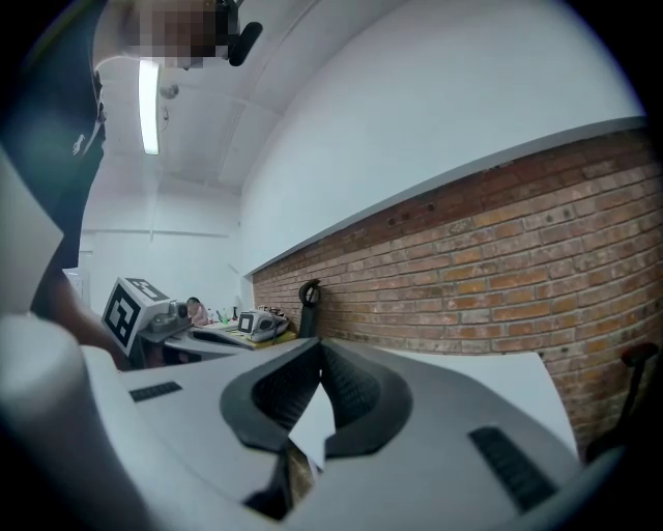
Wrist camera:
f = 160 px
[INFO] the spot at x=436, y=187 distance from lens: 51.6 cm
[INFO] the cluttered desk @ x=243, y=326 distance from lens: 107.5 cm
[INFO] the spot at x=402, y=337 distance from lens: 65.5 cm
